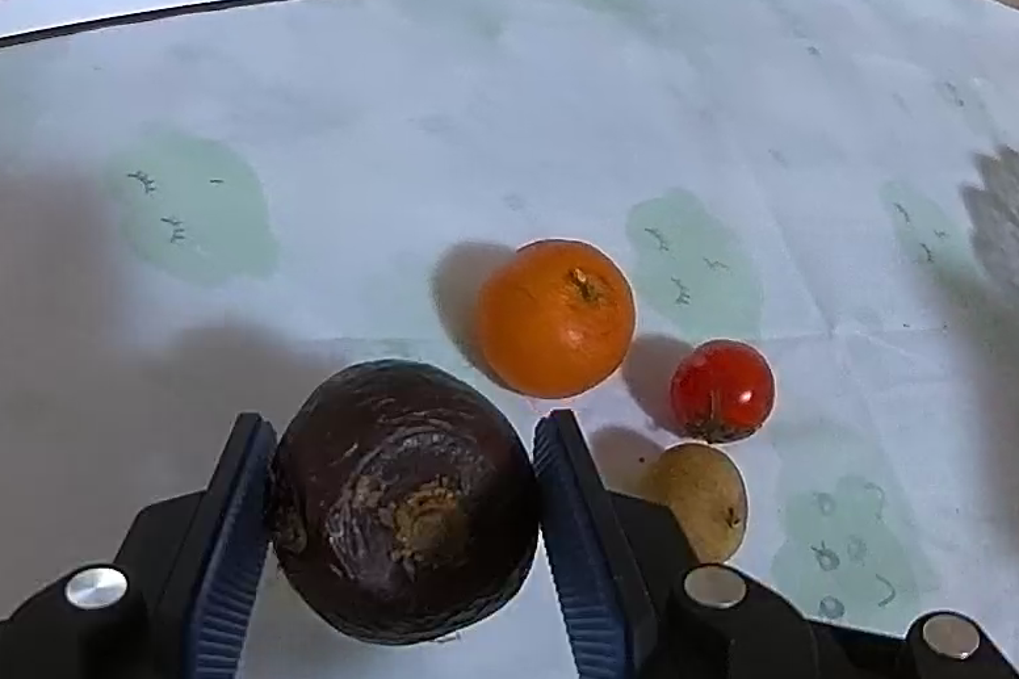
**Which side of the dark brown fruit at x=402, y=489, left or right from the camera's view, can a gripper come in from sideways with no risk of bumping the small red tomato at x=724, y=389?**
left

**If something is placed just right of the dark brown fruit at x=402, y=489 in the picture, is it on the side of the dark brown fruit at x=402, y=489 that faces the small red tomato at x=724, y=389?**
yes

